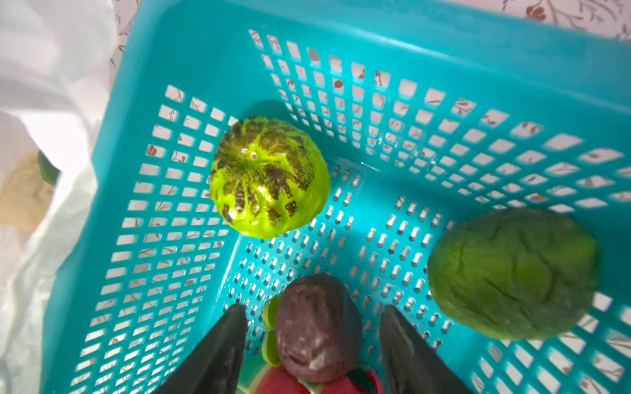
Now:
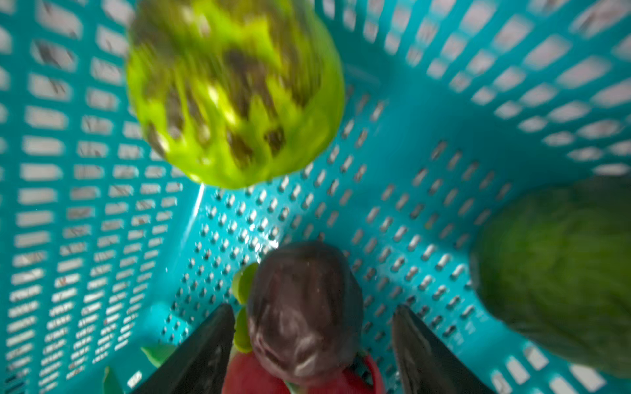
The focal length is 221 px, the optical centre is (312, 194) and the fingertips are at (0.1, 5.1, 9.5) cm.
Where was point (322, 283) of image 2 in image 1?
[325, 299]
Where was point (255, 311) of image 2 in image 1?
[280, 327]
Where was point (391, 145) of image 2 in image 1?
[372, 204]
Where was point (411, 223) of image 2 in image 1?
[391, 256]
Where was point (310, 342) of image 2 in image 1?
[320, 341]
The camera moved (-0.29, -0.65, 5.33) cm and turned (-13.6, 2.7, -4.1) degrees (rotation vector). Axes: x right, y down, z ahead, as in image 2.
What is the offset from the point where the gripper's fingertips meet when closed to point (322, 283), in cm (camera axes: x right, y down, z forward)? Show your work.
In image 1: (325, 299)
Lens distortion: small
Corrected for the turn = (325, 299) rotated by (13.6, -2.7, 4.1) degrees = (309, 240)
Shift in y = 240 - 283 = -43 px
Pixels from centre = 240 - 194 = 46 px
Depth = (focal length * move down - pixels from centre * move ahead) / shift = (221 * (-0.65) - 46 * 5.33) / (-43) = (-143.65 - 245.18) / (-43) = -388.83 / (-43) = 9.0 cm
Right of the camera ≈ 0.4 cm
Down from the camera ≈ 3.4 cm
From the fingertips = (right, down, depth) - fingertips = (0.4, 3.4, 9.0) - (0.1, 5.1, 9.5) = (0.3, -1.7, -0.5) cm
Between the fingers? maybe
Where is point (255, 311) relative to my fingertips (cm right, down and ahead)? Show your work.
In image 1: (280, 327)
Lens distortion: small
Corrected for the turn = (280, 327) rotated by (13.6, -2.7, 4.1) degrees = (266, 262)
Shift in y = 262 - 311 = -49 px
Pixels from centre = 262 - 194 = 68 px
Depth = (focal length * move down - pixels from centre * move ahead) / shift = (221 * (-0.65) - 68 * 5.33) / (-49) = (-143.65 - 362.44) / (-49) = -506.09 / (-49) = 10.3 cm
Right of the camera ≈ -2.7 cm
Down from the camera ≈ 5.1 cm
From the fingertips = (right, down, depth) - fingertips = (-2.7, 5.1, 10.3) - (0.1, 5.1, 9.5) = (-2.8, 0.0, 0.8) cm
Between the fingers? maybe
